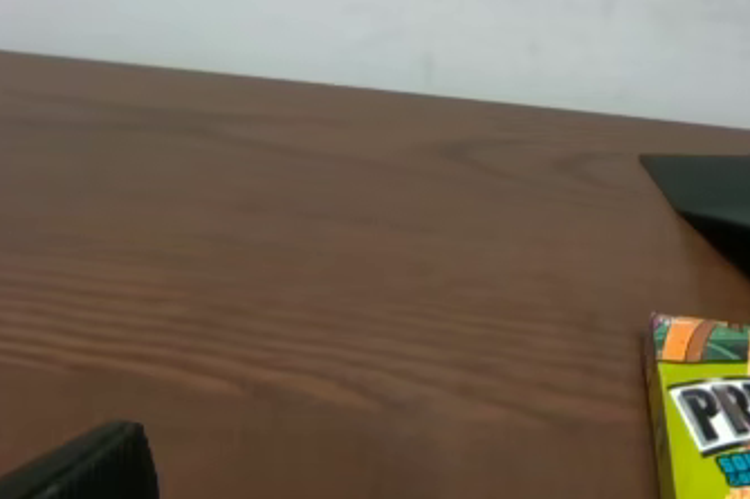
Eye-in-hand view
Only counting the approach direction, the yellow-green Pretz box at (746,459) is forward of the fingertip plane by 0.131 m.
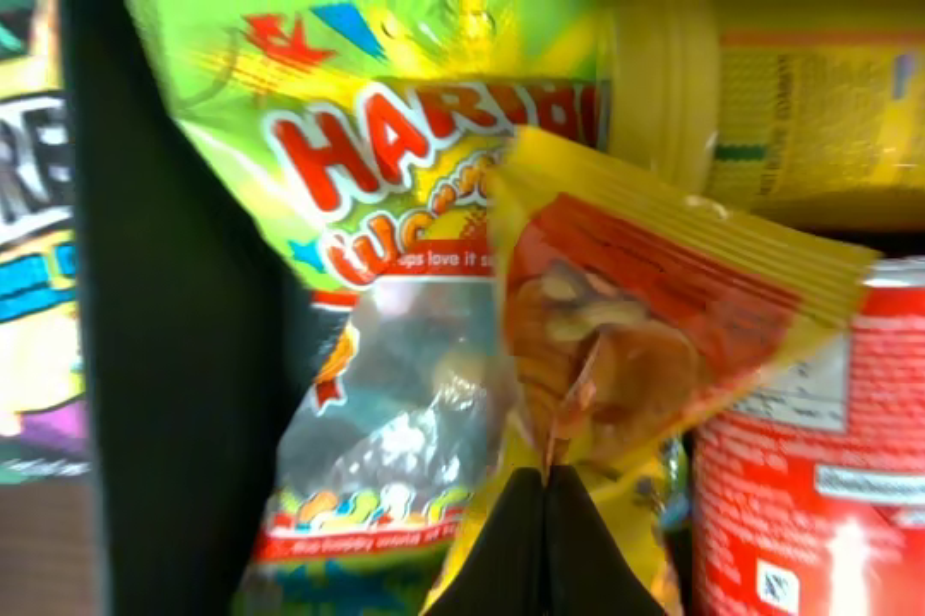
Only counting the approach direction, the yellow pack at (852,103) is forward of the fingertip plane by 0.046 m.
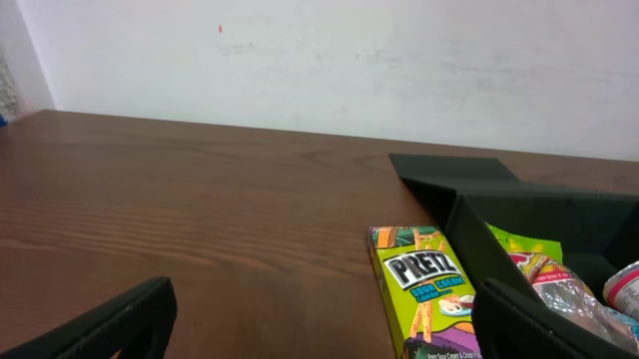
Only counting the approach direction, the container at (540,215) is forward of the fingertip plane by 0.219 m.
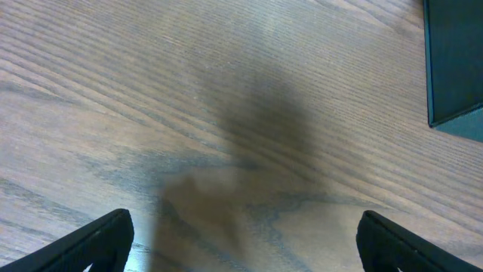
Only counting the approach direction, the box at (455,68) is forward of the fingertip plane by 0.146 m.
